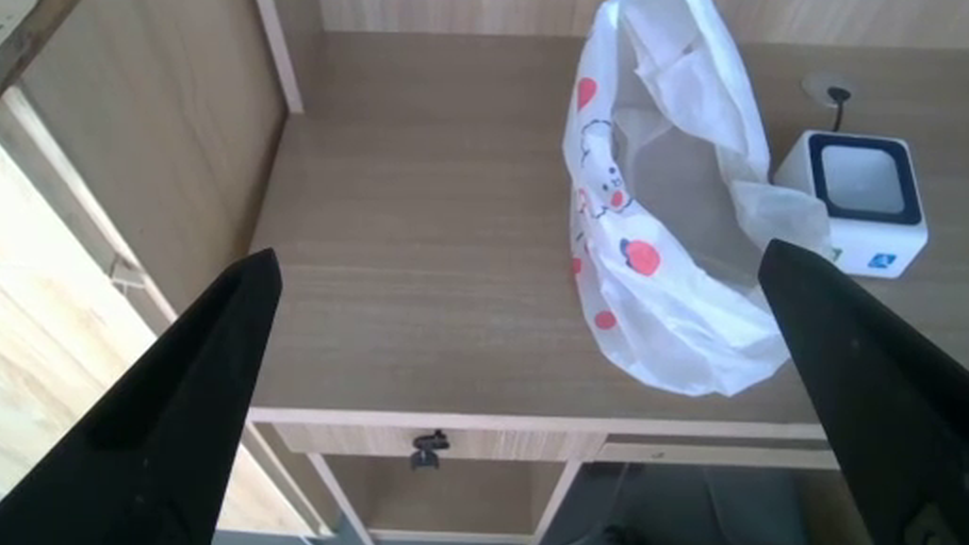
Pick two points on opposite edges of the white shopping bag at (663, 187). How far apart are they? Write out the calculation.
Real size ≈ 27.1 cm
Edges: (586, 46), (766, 377)
Size in pixels = √((766 − 586)² + (377 − 46)²) = 377 px
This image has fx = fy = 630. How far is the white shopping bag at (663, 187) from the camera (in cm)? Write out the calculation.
Depth = focal length × real size / size in pixels = 630 × 27.1 / 377 = 45.3 cm
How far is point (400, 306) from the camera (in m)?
0.521
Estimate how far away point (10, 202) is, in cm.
34.6
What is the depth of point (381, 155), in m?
0.619
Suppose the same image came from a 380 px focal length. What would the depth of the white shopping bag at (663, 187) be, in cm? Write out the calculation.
Depth = focal length × real size / size in pixels = 380 × 27.1 / 377 = 27.3 cm
